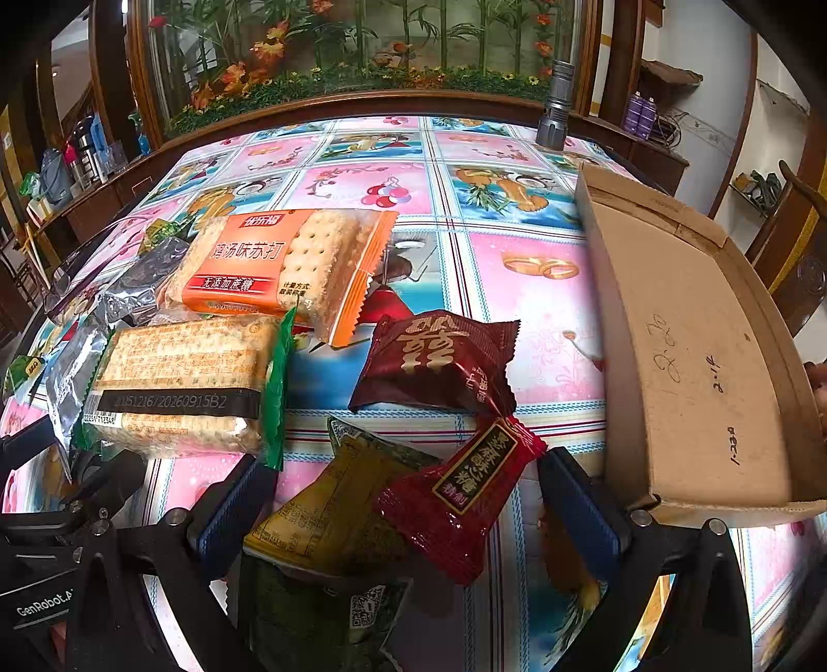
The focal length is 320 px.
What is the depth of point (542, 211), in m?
0.231
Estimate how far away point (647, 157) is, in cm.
88.3
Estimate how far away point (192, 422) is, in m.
0.080
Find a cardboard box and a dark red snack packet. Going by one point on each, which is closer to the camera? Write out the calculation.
Cardboard box: pixel (673, 355), depth ≈ 13.5 cm
Dark red snack packet: pixel (434, 357), depth ≈ 10.3 cm
Comparison: 10.3 < 13.5
Closer to the camera: dark red snack packet
